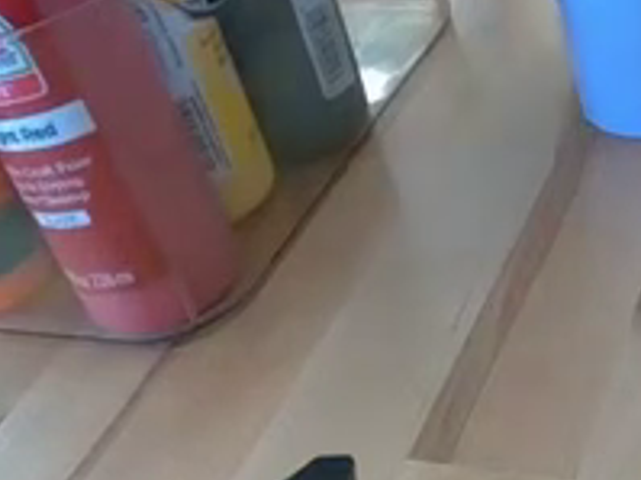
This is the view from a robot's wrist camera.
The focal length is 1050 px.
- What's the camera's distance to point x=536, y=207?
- 32.4 cm.
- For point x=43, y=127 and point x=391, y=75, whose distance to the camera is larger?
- Point x=391, y=75.
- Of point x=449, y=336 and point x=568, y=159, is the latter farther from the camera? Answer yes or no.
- Yes.
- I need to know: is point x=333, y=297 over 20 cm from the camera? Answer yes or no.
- Yes.
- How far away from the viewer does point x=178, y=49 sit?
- 30.9 cm.
